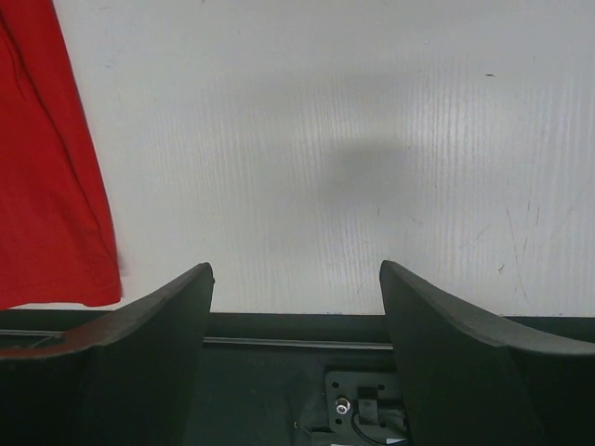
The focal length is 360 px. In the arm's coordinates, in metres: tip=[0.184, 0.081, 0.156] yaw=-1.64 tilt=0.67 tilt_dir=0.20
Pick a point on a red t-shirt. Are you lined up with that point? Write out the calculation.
Red t-shirt: at (46, 186)
Spot straight below the gripper: (336, 207)
Error right in the picture ≈ -0.267 m
Error up in the picture ≈ 0.013 m
Picture right, in the arm's axes = (cos(yaw), sin(yaw)) = (cos(-1.64), sin(-1.64)) = (-0.069, -0.998)
Picture up, in the arm's axes = (-sin(yaw), cos(yaw)) = (0.998, -0.069)
Move = error right × picture right + error up × picture up = -0.267 × (-0.069, -0.998) + 0.013 × (0.998, -0.069) = (0.031, 0.266) m
New position = tip + move = (0.184, 0.081) + (0.031, 0.266) = (0.215, 0.347) m
Distance to move = √(0.031² + 0.266²) = 0.268 m
Lined up (within 0.02 m)? 0.268 ≥ 0.02, so no
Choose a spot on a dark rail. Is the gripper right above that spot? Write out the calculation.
Dark rail: at (297, 339)
Spot straight below the gripper: (336, 207)
Error right in the picture ≈ -0.032 m
Error up in the picture ≈ -0.125 m
Picture right, in the arm's axes = (cos(yaw), sin(yaw)) = (cos(-1.64), sin(-1.64)) = (-0.069, -0.998)
Picture up, in the arm's axes = (-sin(yaw), cos(yaw)) = (0.998, -0.069)
Move = error right × picture right + error up × picture up = -0.032 × (-0.069, -0.998) + (-0.125) × (0.998, -0.069) = (-0.123, 0.041) m
New position = tip + move = (0.184, 0.081) + (-0.123, 0.041) = (0.061, 0.122) m
Distance to move = √((-0.123)² + 0.041²) = 0.130 m
Lined up (within 0.02 m)? 0.130 ≥ 0.02, so no
